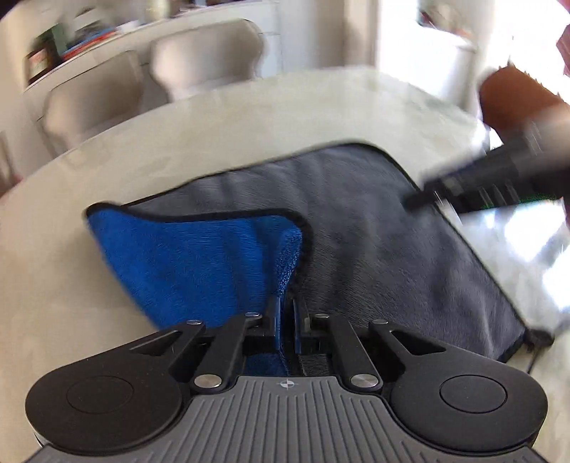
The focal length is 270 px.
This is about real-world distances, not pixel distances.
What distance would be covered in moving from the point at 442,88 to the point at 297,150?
178.3 centimetres

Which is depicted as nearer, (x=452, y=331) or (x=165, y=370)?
(x=165, y=370)

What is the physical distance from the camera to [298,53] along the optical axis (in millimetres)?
1090

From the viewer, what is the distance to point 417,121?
0.371 meters

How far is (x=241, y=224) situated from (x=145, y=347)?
0.139 m

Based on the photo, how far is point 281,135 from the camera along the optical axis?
1.164 feet

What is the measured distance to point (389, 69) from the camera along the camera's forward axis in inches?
41.20

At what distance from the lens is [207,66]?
2.768 feet

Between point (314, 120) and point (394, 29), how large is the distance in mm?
1058

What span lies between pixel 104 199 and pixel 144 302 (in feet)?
0.731

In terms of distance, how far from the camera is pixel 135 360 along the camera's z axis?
63 millimetres

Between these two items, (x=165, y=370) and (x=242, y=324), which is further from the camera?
(x=242, y=324)

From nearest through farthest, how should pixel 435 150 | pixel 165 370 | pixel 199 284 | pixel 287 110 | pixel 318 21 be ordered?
pixel 165 370 < pixel 199 284 < pixel 435 150 < pixel 287 110 < pixel 318 21

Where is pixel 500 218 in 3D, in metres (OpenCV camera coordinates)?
(0.239, -0.026, 0.225)

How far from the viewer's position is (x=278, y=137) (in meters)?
0.352

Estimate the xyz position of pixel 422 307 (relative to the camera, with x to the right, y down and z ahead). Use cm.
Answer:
(8.9, 4.3, 15.5)

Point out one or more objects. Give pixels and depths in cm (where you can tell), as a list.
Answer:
- towel [374, 228]
- pale marble table [214, 135]: 37.9 cm
- cable [534, 342]

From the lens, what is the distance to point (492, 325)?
13.9 centimetres
